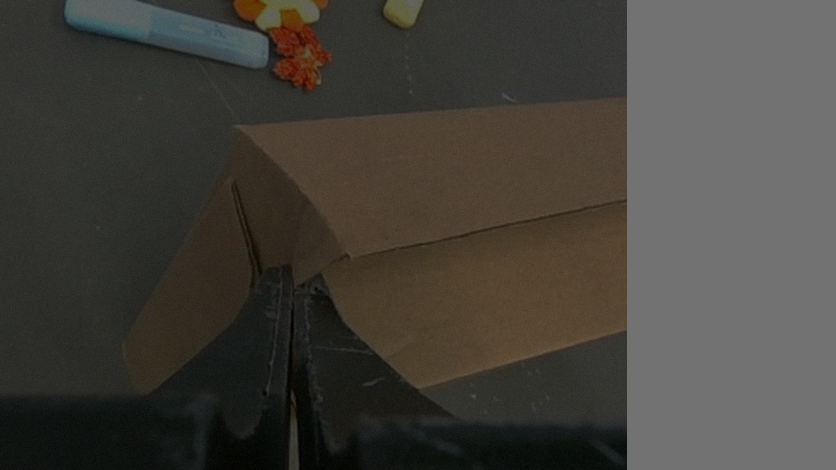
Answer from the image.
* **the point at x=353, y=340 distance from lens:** 10cm
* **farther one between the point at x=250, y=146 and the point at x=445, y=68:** the point at x=445, y=68
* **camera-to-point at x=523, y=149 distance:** 18cm
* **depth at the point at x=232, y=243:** 16cm
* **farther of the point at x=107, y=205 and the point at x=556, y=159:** the point at x=107, y=205
